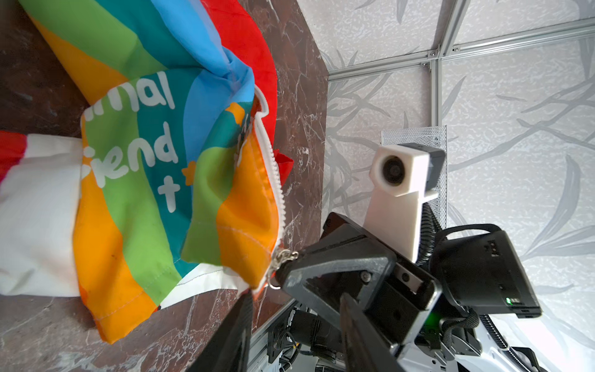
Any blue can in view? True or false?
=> False.
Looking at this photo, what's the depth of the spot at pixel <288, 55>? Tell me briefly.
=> Somewhere near 493 millimetres.
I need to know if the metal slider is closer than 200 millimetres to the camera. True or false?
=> True.
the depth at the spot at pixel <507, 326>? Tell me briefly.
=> Roughly 596 millimetres from the viewpoint.
